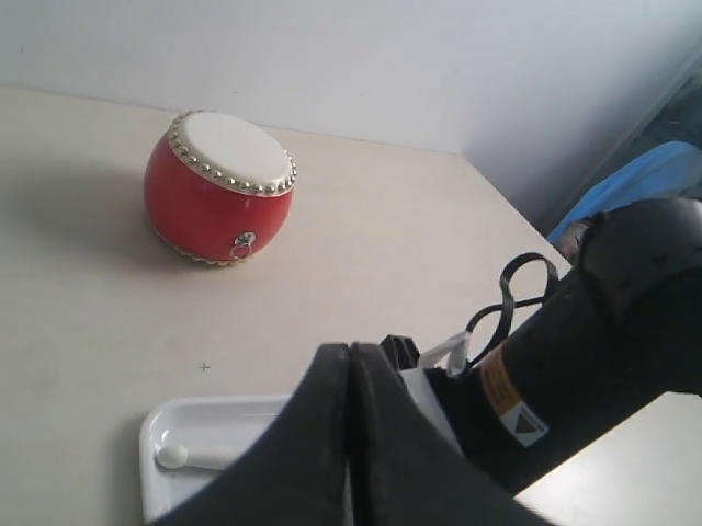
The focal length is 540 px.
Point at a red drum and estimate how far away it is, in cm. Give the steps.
Location: (219, 186)
Opposite edges: (151, 155), (284, 222)
Apparent size = sqrt((284 - 151)**2 + (222 - 155)**2) = 149 px
Actual size ~ 13.4 cm
Distance from the camera = focal length * actual size / apparent size = 540 * 13.4 / 149 = 48.6 cm
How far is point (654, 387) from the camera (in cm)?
23.4
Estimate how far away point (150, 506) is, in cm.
32.9
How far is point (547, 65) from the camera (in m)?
0.991
